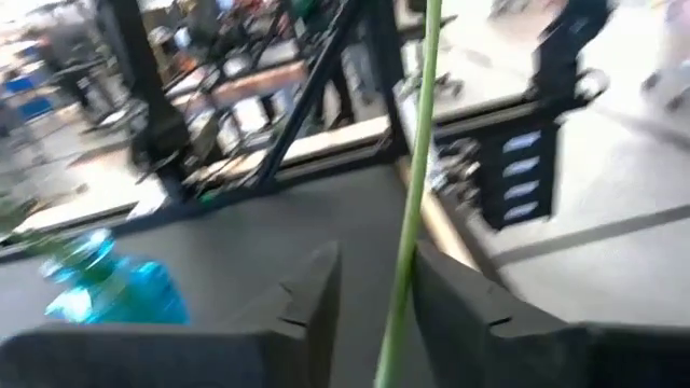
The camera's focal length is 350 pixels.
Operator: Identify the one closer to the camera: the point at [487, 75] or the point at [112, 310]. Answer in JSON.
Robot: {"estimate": "point at [112, 310]"}
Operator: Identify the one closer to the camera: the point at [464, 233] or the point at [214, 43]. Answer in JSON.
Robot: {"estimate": "point at [464, 233]"}
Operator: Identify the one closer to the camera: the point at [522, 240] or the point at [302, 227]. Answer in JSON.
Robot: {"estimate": "point at [302, 227]"}
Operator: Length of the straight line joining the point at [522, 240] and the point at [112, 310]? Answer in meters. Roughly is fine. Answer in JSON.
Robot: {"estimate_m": 1.47}
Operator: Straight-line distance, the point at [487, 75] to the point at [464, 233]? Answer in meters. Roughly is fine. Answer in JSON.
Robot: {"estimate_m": 3.05}
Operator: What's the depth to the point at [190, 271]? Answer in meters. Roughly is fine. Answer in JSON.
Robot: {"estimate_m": 0.42}
